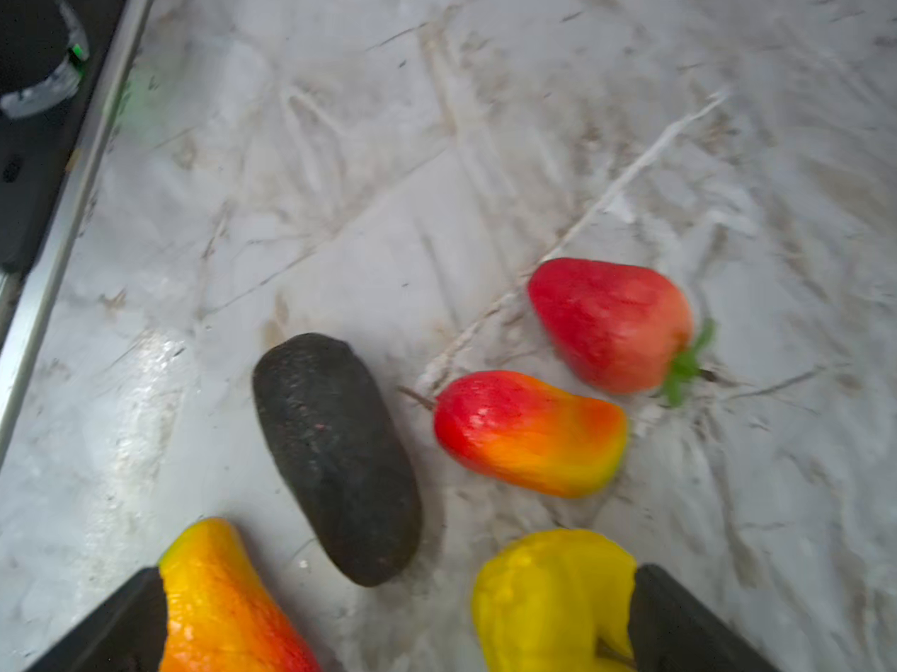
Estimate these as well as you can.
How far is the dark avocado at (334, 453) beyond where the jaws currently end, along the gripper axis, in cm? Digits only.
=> 7.0
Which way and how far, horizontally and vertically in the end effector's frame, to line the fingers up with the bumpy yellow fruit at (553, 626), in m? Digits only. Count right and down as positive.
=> (+0.051, +0.066)
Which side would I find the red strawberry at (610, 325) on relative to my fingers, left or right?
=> right
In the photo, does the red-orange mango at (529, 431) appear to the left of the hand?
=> no
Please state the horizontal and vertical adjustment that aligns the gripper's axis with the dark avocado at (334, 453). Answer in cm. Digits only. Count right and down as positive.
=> (-2.1, +3.0)
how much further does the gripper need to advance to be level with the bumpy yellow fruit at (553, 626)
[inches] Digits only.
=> 1.3
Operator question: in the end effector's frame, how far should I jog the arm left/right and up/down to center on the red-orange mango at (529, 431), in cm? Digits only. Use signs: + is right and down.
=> (+5.4, +3.7)
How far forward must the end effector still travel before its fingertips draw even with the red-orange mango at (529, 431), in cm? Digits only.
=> 8.8
